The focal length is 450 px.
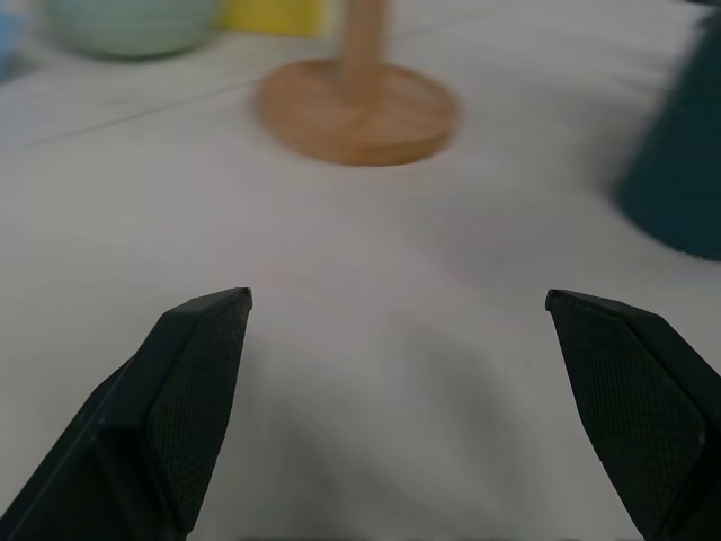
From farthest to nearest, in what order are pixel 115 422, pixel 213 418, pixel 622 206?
pixel 622 206 → pixel 213 418 → pixel 115 422

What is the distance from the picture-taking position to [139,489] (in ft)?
0.20

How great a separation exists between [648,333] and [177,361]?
7.6 cm

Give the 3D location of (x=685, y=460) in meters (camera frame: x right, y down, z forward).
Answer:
(0.045, 0.026, 0.061)

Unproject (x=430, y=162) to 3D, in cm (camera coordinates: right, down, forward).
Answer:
(4.0, -6.2, 25.2)

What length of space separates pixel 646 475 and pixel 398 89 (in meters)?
0.27

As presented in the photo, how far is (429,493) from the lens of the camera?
115 mm

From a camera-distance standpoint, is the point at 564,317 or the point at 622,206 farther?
the point at 622,206

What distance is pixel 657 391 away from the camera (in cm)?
6.7

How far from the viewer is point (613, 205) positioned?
0.760 feet

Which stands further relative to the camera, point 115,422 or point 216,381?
point 216,381

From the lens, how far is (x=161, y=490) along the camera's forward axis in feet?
0.20

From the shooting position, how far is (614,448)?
7.6 centimetres

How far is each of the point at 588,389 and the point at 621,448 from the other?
0.01 metres

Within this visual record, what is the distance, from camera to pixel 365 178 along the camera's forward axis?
23.8 centimetres

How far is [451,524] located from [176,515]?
2.83 inches

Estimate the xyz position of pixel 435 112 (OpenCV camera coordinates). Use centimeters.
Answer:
(4.7, -9.9, 27.5)

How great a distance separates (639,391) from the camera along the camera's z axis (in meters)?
0.07

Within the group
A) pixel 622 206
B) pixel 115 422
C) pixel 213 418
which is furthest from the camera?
pixel 622 206

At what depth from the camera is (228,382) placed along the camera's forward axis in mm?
86

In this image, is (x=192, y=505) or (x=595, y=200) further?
(x=595, y=200)
